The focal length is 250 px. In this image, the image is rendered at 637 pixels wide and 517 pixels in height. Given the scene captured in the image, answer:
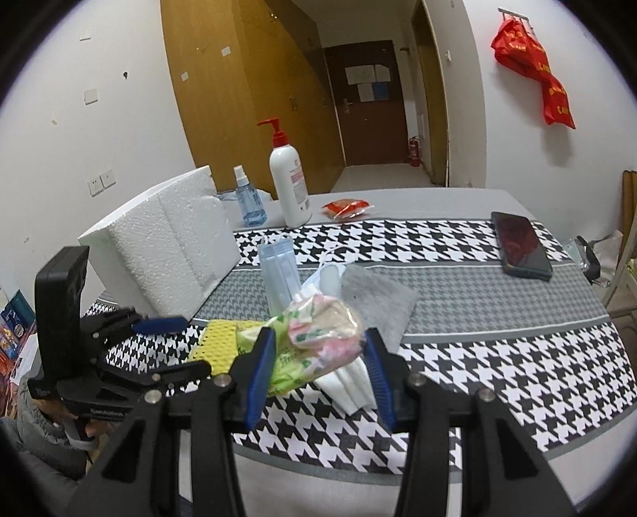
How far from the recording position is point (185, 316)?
275 mm

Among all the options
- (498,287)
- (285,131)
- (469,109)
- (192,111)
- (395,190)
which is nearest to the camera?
(498,287)

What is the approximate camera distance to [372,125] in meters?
3.206

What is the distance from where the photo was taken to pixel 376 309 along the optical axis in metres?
0.213

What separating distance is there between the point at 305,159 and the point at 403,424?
222.8cm

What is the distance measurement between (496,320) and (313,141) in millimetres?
2481

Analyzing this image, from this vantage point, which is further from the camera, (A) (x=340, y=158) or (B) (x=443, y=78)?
(A) (x=340, y=158)

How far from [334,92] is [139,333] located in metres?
3.968

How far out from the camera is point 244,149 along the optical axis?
1.378 metres

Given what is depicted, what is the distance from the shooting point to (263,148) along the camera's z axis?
1355mm

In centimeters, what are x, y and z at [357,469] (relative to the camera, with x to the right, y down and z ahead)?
(2.6, 13.7, 12.6)

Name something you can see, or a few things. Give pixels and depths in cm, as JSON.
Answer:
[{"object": "phone", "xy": [522, 243], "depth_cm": 25.6}, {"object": "table", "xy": [498, 342], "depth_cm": 17.4}, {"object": "foam block", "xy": [167, 255], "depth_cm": 24.7}]

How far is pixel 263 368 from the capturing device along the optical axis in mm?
90

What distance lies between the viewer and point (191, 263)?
0.934 feet

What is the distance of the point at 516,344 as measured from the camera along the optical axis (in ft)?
0.540

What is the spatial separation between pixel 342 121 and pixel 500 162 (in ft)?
9.786

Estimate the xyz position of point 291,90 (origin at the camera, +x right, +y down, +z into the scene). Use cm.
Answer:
(-23.9, -154.2, 166.6)

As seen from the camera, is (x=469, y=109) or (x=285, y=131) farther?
(x=285, y=131)
